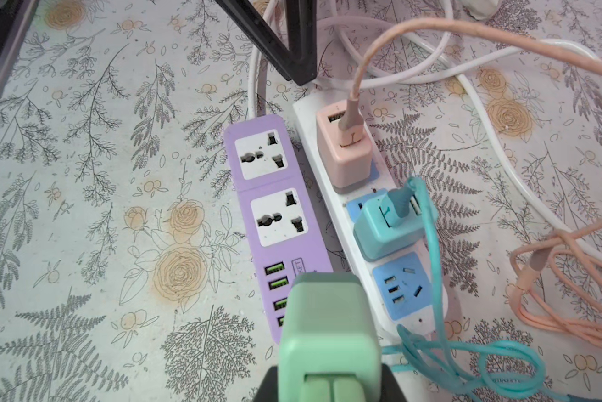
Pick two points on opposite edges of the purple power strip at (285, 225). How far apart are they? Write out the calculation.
Actual size ≈ 4.9 cm
Edge pixels: (246, 235), (316, 219)
Apparent size = √((316 − 246)² + (235 − 219)²) = 72 px
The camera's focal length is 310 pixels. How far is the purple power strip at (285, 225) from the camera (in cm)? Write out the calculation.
Distance = focal length × actual size / apparent size = 310 × 4.9 / 72 = 21.1 cm
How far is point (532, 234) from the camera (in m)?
0.25
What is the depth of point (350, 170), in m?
0.20
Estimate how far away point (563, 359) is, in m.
0.22
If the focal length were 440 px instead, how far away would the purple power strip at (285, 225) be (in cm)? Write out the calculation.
Distance = focal length × actual size / apparent size = 440 × 4.9 / 72 = 29.9 cm
